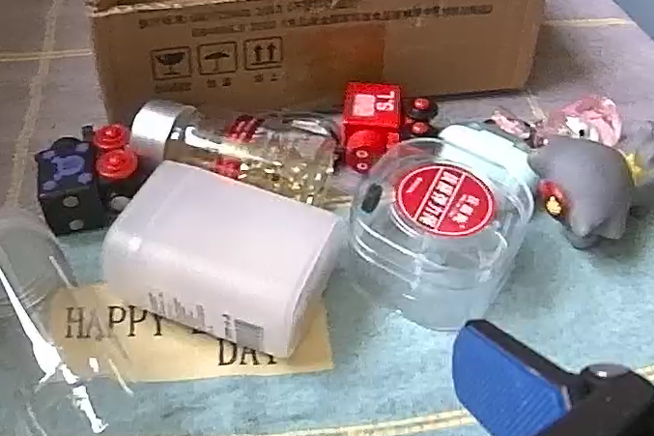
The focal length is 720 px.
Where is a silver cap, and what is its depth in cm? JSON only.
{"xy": [156, 122], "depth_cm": 34.3}
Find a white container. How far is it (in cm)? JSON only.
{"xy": [225, 257], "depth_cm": 27.6}
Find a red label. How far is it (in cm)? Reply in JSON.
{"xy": [445, 200], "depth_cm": 29.6}
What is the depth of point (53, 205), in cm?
33.0
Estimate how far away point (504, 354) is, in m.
0.11
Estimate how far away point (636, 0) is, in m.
0.85
